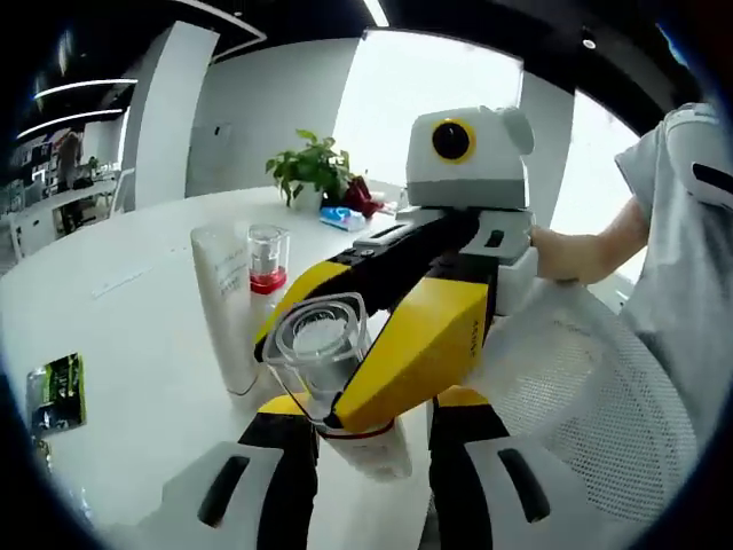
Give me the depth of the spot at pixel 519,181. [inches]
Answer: 4.2 inches
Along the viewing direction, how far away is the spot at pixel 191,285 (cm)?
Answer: 34.5 centimeters
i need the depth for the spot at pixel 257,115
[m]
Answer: 2.140 meters
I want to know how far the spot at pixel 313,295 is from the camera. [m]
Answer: 0.084 meters
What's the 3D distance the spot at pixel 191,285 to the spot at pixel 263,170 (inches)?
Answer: 100.8 inches
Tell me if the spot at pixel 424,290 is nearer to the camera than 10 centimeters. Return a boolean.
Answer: true
